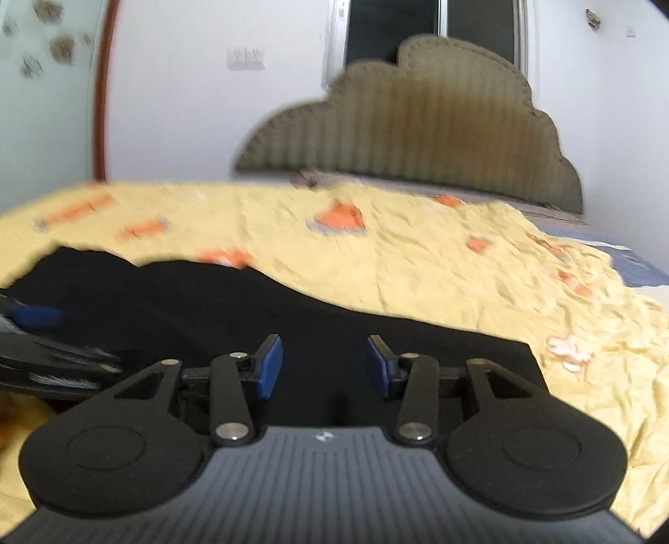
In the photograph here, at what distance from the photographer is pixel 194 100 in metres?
1.232

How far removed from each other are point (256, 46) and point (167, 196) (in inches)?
39.47

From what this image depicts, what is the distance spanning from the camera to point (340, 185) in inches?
33.50

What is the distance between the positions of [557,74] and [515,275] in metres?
1.843

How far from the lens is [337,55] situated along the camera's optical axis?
1.231 metres

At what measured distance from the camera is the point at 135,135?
1261 mm

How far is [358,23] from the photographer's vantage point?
1.194m

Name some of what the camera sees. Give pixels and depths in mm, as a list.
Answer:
- pants (292, 317): 270 mm

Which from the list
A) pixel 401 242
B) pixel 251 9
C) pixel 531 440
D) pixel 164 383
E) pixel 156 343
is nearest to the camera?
pixel 531 440

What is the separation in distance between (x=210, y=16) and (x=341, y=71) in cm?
72.1

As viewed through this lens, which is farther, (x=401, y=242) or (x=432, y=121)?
(x=432, y=121)

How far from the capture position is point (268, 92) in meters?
1.258

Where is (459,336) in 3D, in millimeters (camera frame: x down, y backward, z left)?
(60, -258, -119)

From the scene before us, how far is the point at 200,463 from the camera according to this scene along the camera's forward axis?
0.045m

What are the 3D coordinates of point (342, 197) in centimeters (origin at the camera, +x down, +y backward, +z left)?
(-17.4, -73.7, -3.7)

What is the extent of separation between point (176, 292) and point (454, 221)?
1.934 ft

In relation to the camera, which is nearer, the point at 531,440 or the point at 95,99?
the point at 531,440

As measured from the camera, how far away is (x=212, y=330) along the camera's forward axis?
24.3cm
